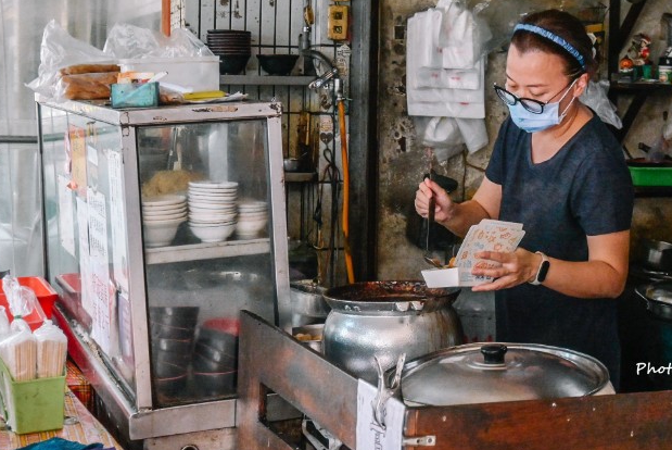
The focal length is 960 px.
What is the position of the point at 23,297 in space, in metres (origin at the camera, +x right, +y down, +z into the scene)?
(-0.98, 0.23, 3.11)

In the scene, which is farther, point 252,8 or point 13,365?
point 252,8

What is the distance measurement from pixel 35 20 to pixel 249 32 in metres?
1.11

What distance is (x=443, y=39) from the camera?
4.58m

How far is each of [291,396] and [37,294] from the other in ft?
5.62

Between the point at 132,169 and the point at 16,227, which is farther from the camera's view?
the point at 16,227

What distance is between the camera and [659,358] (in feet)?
14.4

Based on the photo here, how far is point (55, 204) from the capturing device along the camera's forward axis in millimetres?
3777

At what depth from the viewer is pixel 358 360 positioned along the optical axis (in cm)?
216

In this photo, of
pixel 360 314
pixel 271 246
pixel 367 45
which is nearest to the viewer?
pixel 360 314

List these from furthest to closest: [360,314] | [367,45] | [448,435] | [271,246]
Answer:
[367,45] > [271,246] > [360,314] > [448,435]

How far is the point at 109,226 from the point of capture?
8.78ft

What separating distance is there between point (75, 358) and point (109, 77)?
94cm

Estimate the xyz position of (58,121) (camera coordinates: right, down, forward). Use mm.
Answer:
(-997, -374, 3517)

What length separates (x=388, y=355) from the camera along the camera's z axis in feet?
7.07

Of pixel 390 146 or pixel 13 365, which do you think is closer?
pixel 13 365

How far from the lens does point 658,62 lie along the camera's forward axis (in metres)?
5.07

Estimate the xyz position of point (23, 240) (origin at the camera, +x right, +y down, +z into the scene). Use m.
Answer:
(-1.59, 0.08, 5.03)

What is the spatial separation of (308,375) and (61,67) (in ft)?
5.21

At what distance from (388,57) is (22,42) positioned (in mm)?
1832

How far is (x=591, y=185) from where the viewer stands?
8.55ft

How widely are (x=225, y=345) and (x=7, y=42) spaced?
2870 millimetres

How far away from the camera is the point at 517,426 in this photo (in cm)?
176
